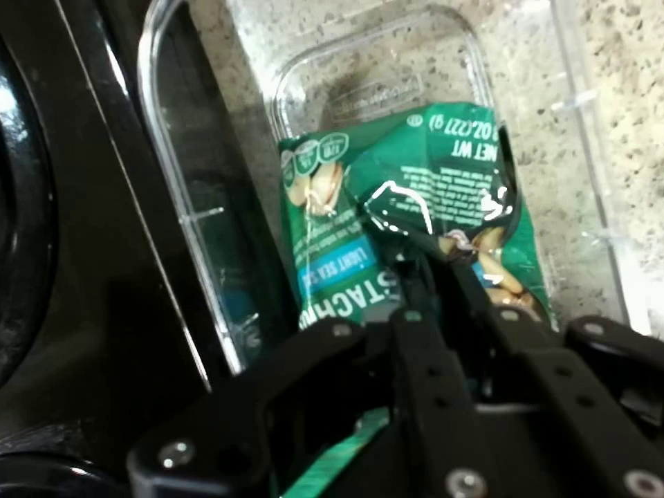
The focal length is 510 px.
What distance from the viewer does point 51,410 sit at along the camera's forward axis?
0.233m

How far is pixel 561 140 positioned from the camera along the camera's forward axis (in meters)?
0.214

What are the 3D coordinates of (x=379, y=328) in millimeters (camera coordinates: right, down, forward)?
(13, 21, 134)

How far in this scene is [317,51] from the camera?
22.7 centimetres

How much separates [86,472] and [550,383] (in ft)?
0.719

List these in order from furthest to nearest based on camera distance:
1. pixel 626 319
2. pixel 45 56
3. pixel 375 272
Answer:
pixel 626 319 → pixel 45 56 → pixel 375 272

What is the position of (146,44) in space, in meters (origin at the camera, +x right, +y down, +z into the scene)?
(-0.058, -0.064, 0.161)

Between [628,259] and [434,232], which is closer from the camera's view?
[434,232]

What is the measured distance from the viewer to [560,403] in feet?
0.292

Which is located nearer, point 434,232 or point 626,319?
point 434,232

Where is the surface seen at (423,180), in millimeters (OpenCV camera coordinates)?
(30, -23, 166)

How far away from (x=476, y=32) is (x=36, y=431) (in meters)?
0.265

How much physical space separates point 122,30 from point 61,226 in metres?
0.082

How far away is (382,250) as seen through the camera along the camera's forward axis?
0.165m

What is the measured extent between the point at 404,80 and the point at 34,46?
148 mm

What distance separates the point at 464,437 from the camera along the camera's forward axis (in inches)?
3.09

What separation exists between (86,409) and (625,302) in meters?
0.241

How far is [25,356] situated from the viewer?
0.752ft

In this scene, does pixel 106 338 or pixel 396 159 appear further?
pixel 106 338

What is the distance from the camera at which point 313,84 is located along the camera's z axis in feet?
0.756

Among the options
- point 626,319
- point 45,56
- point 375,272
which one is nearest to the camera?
point 375,272

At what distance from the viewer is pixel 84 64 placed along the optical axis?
191 mm

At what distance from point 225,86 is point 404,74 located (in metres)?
0.083
